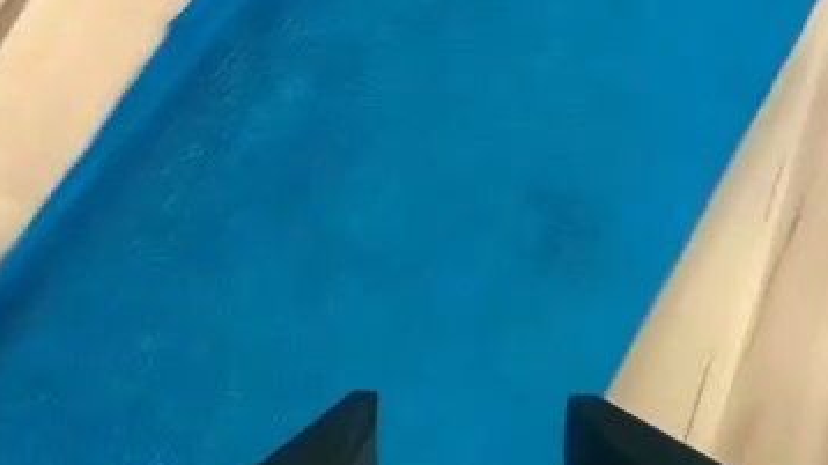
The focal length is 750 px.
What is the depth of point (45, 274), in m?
0.161
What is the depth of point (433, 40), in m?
0.203
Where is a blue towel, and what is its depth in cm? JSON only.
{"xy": [382, 195], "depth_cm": 19.2}
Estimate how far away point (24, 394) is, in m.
0.157
